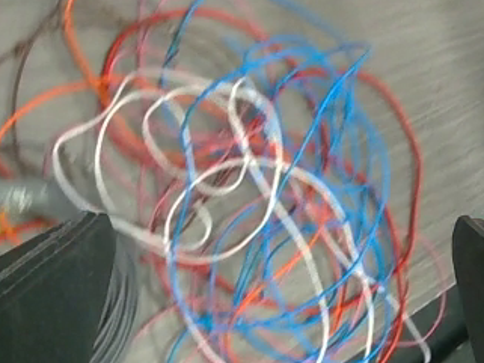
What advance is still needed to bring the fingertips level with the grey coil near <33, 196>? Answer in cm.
8.7
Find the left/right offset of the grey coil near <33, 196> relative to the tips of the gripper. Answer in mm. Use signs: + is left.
122
